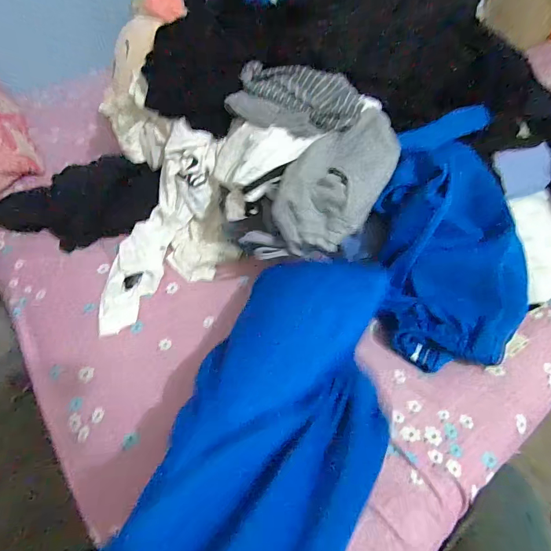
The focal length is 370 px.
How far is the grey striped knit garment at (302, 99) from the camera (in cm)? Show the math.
Endpoints: (239, 76), (381, 109)
Physical size ≈ 25.2 cm
Apparent size = √((381 - 239)² + (109 - 76)²) = 146 px
Distance = focal length × physical size / apparent size = 370 × 25.2 / 146 = 63.9 cm
